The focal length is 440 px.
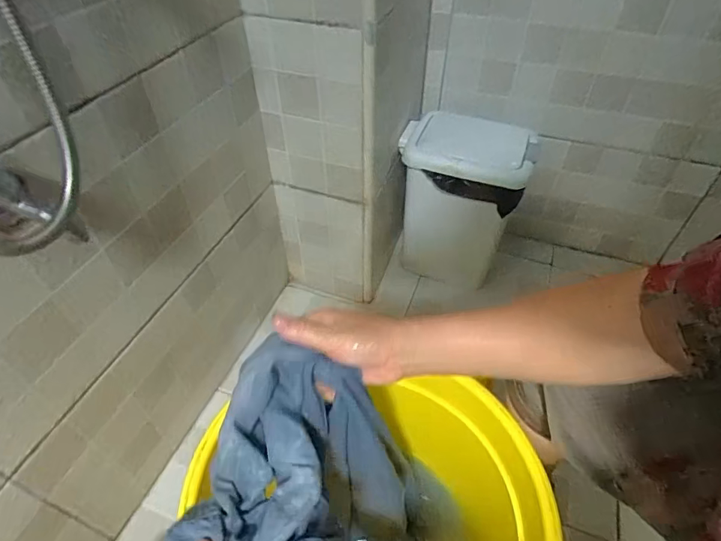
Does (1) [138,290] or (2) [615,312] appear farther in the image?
(1) [138,290]

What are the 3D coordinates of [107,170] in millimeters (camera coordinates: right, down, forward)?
(-293, -116, 510)

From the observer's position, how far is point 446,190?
84.6 centimetres

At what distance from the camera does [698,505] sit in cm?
36.4

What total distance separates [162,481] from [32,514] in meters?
0.25

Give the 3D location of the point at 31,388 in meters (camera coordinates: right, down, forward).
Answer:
(-0.364, 0.131, 0.487)

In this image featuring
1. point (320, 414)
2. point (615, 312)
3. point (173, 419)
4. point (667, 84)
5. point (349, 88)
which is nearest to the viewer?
point (615, 312)

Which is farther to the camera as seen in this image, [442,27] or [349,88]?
[442,27]

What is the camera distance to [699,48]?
0.81 m

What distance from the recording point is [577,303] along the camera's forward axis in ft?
1.17

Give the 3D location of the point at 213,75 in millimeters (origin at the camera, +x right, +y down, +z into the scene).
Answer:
(-210, -279, 631)

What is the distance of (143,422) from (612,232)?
1.08m

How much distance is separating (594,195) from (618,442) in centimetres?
77.5

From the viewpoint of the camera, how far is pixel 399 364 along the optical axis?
0.39 m

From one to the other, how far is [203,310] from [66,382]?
9.67 inches

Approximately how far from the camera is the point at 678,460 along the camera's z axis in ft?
1.24

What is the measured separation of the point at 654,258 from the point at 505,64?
586mm

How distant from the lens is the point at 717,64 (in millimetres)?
810

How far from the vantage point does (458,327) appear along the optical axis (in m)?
0.38

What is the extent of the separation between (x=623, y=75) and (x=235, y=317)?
0.91 m

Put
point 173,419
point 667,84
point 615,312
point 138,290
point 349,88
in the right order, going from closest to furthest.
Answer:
point 615,312 → point 138,290 → point 349,88 → point 173,419 → point 667,84

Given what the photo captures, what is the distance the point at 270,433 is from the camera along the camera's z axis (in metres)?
0.37
